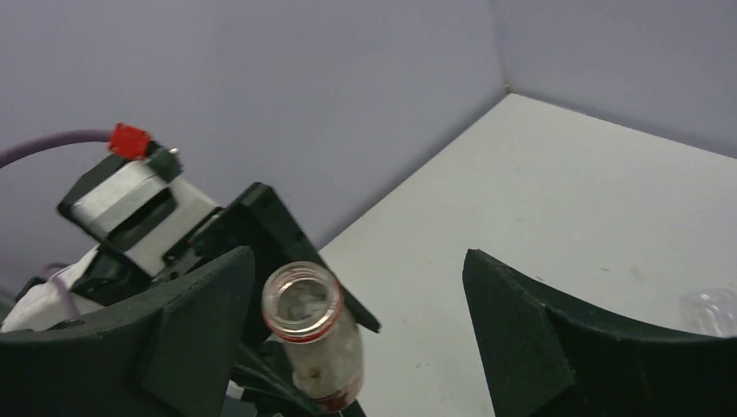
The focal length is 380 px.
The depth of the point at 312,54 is 67.1cm.
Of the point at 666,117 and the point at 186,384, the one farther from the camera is the point at 666,117.
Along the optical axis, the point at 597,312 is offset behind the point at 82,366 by 2.5cm.
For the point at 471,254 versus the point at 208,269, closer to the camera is the point at 208,269.
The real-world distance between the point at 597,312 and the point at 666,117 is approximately 74.9cm.
